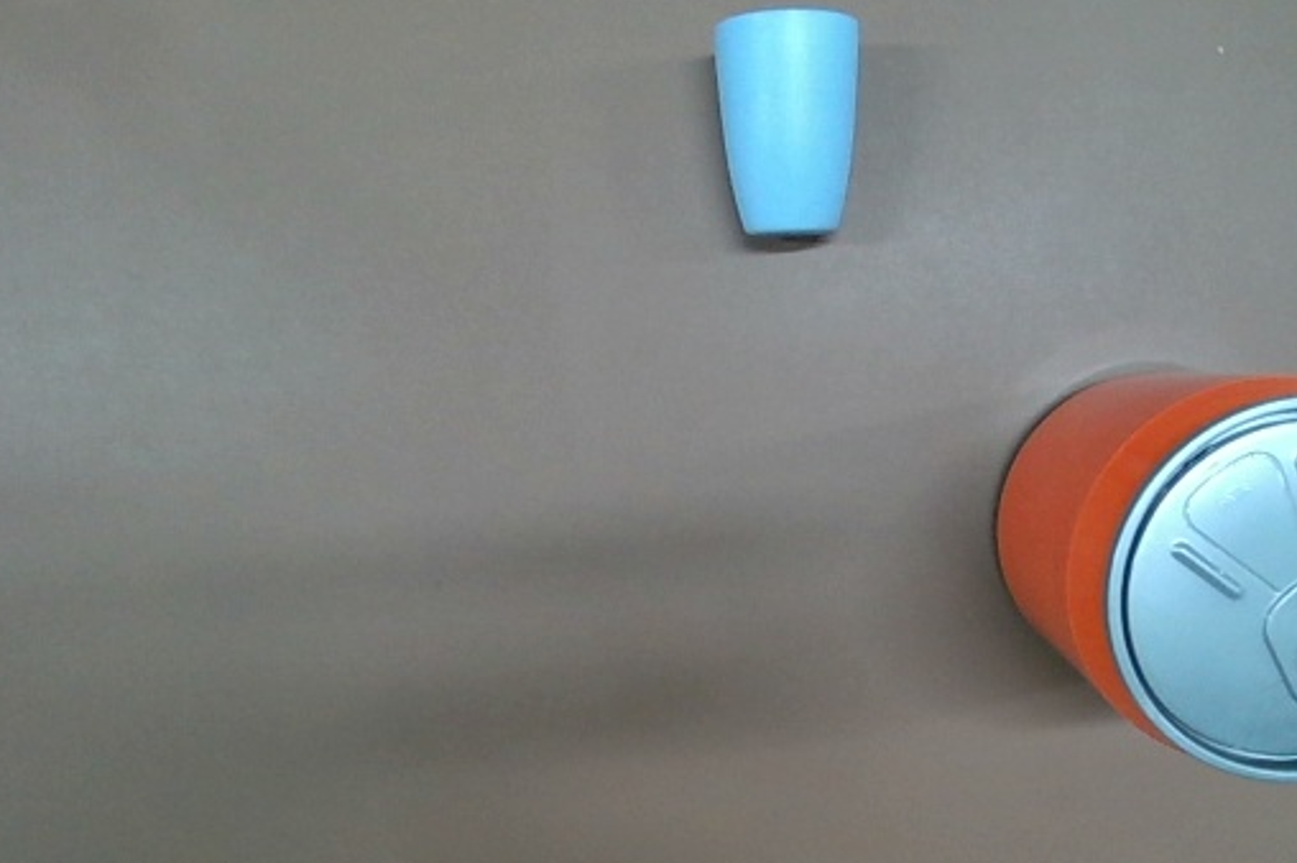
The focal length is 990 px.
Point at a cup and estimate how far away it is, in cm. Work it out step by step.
Position in the image: (790, 62)
Edge pixels: (723, 122), (854, 122)
Span in pixels = 854 - 723 = 131 px
True span ~ 6.9 cm
Distance from the camera = focal length * true span / span in pixels = 990 * 6.9 / 131 = 52.1 cm
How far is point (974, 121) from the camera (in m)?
0.572
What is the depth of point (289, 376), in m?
0.607
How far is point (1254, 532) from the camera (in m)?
0.408
